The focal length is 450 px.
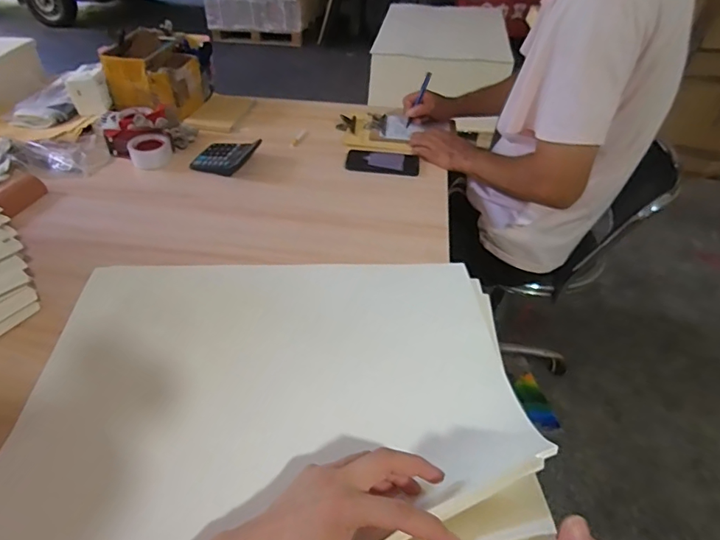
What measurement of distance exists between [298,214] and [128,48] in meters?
0.773

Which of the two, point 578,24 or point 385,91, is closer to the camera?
point 578,24

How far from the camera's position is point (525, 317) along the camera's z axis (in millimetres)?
1849

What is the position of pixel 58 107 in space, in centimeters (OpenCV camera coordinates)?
(-80.9, -43.8, 113.6)

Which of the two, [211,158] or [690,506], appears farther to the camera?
[690,506]

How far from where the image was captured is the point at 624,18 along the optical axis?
2.258 ft

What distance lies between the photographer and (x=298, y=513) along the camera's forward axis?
34.5cm

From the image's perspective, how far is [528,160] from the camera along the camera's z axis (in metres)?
0.841

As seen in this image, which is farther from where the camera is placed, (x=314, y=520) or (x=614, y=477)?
(x=614, y=477)

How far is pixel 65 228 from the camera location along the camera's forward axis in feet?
2.708

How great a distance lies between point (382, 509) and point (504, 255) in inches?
31.12

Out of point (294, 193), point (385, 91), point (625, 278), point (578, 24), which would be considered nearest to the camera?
point (578, 24)

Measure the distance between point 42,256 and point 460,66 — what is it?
2239 millimetres

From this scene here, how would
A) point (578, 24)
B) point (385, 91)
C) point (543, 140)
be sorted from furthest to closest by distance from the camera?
1. point (385, 91)
2. point (543, 140)
3. point (578, 24)

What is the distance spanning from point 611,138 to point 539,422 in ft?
3.146

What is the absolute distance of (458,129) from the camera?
1.223 meters

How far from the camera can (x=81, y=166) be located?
995mm

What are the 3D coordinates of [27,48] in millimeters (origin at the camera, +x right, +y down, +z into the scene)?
(-984, -656, 1247)

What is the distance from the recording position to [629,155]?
901 millimetres

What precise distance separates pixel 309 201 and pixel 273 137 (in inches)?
11.37

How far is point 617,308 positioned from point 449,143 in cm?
124.2

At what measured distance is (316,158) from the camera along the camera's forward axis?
1055 millimetres

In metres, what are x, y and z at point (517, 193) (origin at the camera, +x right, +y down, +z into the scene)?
(0.282, -0.141, 0.873)
